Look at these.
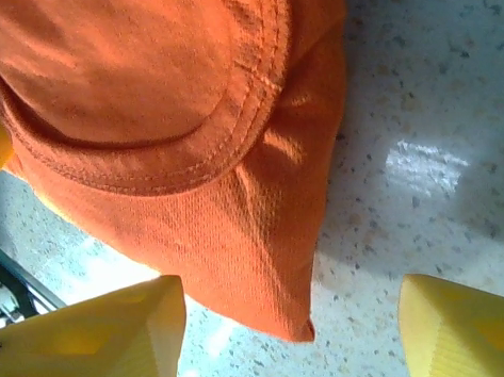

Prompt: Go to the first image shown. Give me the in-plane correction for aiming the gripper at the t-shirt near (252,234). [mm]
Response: Approximately 10 millimetres left and 4 millimetres up.

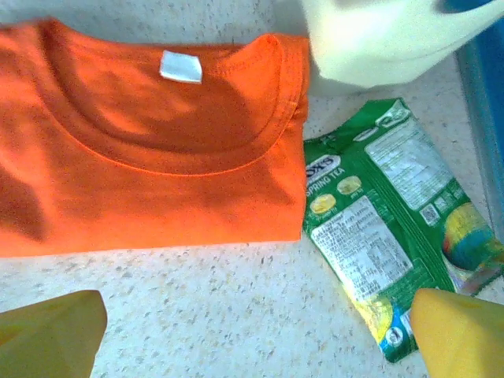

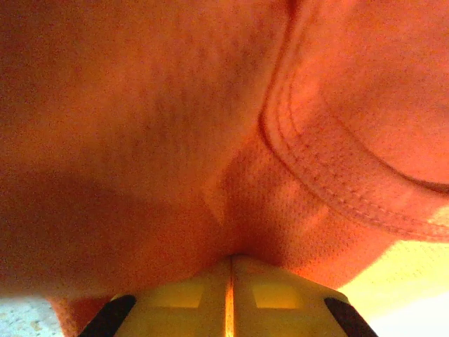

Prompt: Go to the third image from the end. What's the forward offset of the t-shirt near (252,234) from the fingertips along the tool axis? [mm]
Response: The t-shirt near (252,234) is 17 millimetres ahead.

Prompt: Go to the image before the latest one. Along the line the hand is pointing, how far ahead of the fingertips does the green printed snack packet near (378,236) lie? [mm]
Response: Approximately 110 millimetres.

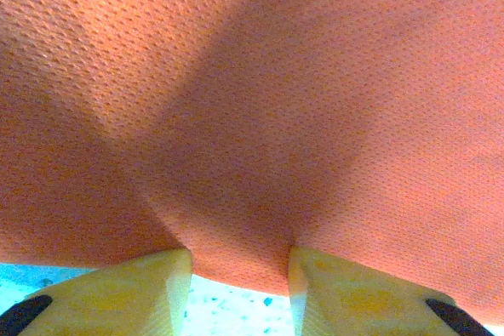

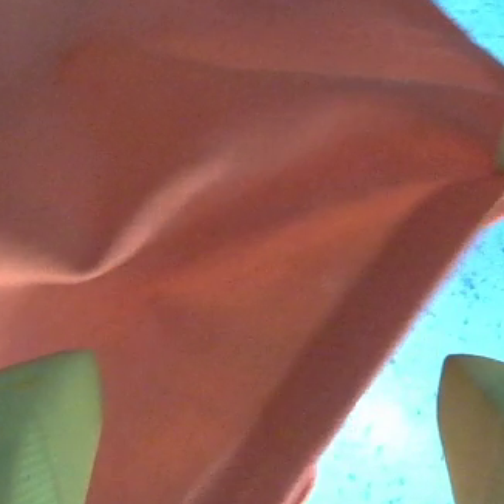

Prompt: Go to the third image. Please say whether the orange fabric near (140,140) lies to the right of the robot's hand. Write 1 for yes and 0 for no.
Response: 0

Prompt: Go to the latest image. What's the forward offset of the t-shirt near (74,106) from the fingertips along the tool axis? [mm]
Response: It's 115 millimetres.

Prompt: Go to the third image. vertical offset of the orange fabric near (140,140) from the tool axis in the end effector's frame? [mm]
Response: It's 48 millimetres up.

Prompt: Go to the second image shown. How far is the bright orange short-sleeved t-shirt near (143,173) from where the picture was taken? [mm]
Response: Its depth is about 192 millimetres.

